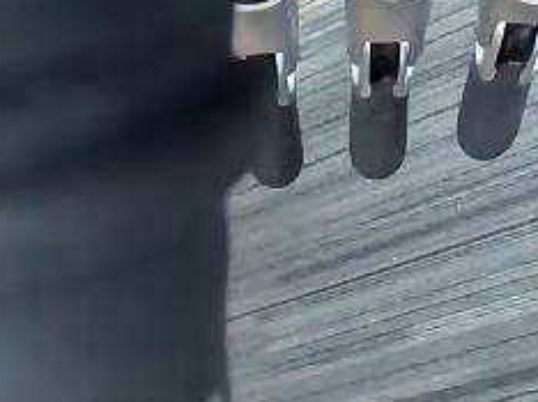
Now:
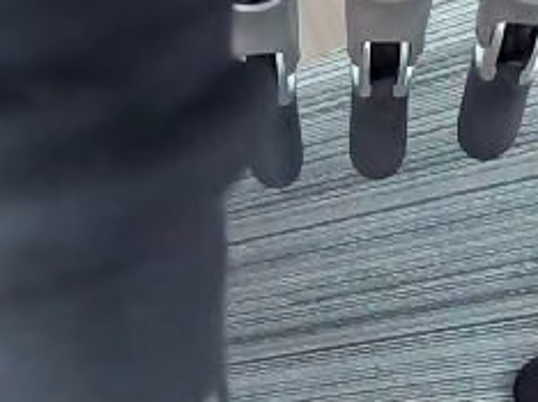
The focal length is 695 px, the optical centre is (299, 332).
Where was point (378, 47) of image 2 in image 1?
on the gripper
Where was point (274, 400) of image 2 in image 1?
[368, 321]
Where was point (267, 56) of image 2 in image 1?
on the gripper
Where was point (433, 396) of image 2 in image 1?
out of view
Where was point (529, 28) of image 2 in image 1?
on the gripper
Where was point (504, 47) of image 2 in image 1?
on the gripper
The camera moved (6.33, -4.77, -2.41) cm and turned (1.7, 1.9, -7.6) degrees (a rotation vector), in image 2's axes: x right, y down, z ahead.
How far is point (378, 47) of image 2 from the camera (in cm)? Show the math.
Same point in image 1: it moves with the camera, so can't triangulate
Depth by eye ≈ 15.7 cm
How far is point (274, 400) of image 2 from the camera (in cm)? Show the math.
Same point in image 1: (368, 321)
Lens distortion: small
Without the rotation = (368, 321) rotated by (-1.7, -1.9, 7.6) degrees = (344, 349)
Shift in x = 344 - 274 = 70 px
Pixels from centre = 344 - 299 = 45 px
Depth = (focal length × move right - pixels from centre × move ahead) / shift = (695 × 6.33 - 45 × (-2.41)) / 70 = (4399.35 - (-108.45)) / 70 = 4507.8 / 70 = 64.4 cm
